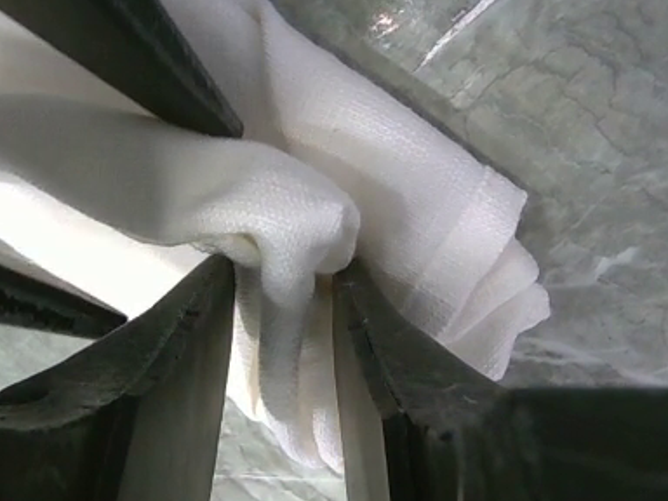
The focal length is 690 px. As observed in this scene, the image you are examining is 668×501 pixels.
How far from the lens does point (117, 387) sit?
0.079 metres

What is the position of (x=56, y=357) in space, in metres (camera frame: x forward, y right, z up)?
(0.222, -0.090, -0.035)

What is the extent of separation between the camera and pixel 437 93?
13.3 cm

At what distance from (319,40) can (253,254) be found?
4.7 cm

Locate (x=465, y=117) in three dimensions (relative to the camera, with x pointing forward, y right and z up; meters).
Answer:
(0.133, 0.026, 0.026)

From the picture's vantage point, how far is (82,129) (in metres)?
0.131

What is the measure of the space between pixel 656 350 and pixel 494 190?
47 millimetres

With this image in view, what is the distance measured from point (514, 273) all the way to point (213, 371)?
2.30 inches

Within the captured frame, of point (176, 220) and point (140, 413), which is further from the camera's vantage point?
point (176, 220)

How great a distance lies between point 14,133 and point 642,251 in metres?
0.125

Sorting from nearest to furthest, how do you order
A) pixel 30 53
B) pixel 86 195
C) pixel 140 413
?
1. pixel 140 413
2. pixel 86 195
3. pixel 30 53

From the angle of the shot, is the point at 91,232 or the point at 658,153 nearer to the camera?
the point at 658,153

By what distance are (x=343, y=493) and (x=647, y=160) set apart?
0.397 ft

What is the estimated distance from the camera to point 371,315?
4.21 inches

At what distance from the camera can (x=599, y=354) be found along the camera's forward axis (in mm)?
144

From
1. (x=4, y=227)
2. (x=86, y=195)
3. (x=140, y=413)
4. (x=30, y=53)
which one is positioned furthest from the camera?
(x=4, y=227)

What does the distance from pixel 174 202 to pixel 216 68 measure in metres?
0.030

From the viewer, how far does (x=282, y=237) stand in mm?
118

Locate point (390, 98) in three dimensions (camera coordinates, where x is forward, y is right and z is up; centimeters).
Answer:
(13.2, 1.1, 3.0)

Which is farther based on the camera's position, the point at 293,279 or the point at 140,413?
the point at 293,279

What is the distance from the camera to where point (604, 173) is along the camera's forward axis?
0.127 m

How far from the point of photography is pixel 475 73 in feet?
0.420

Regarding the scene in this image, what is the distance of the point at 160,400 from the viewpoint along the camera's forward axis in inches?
3.11
